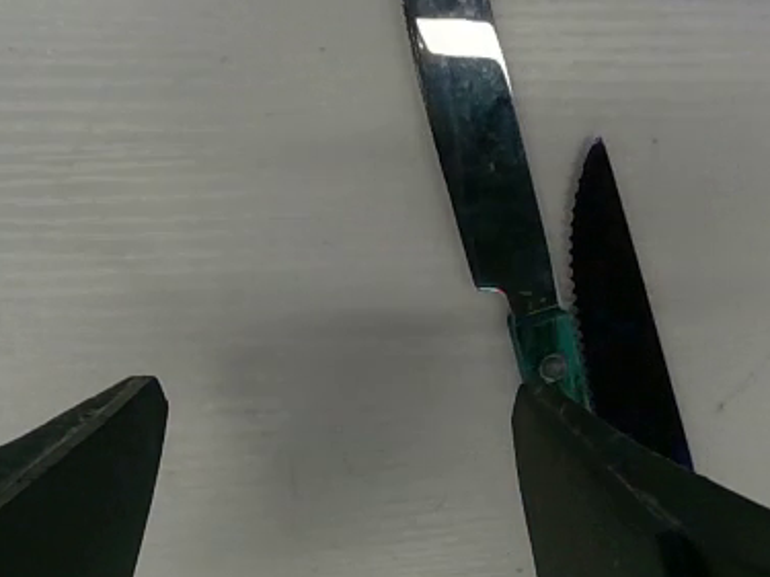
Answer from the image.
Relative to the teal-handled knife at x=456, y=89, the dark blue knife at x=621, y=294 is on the right in the image.
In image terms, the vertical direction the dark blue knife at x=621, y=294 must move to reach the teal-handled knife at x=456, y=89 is up.
